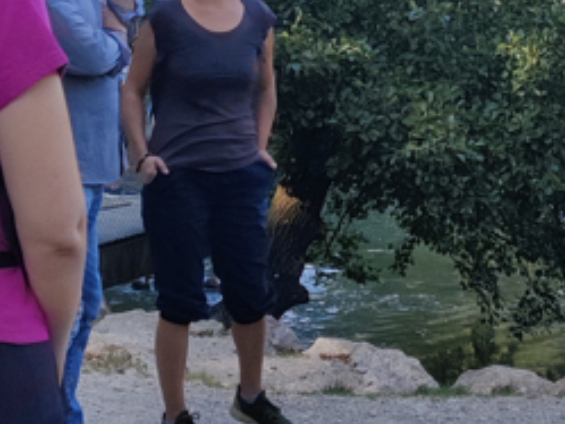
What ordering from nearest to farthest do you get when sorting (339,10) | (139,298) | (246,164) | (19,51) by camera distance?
(19,51), (246,164), (339,10), (139,298)

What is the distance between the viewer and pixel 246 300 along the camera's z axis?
16.3 ft

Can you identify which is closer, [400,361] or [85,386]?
[85,386]

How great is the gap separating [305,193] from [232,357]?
326 centimetres

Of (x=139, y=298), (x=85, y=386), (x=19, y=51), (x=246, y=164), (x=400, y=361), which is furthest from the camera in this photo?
(x=139, y=298)

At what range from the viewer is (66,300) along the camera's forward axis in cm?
207

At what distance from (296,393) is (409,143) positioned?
313 centimetres

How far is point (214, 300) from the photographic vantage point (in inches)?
455

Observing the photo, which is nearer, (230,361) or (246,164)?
(246,164)

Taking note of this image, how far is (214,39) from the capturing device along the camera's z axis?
483 cm

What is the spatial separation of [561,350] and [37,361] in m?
9.34

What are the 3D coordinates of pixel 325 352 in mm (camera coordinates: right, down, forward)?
(262, 832, 8205)

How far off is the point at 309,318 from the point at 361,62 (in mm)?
3276

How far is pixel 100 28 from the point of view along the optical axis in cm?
427

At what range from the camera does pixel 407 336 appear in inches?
451

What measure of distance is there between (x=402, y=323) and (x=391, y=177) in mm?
2542

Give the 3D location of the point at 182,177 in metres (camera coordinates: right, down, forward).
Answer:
(-0.34, -0.12, 4.84)

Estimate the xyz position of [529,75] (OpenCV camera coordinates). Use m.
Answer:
(1.77, -0.97, 9.66)

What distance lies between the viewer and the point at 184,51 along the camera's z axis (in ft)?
15.8

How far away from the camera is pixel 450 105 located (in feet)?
30.9

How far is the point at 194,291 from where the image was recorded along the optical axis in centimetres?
481

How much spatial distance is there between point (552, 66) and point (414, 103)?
1169 mm

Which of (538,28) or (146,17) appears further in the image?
(538,28)
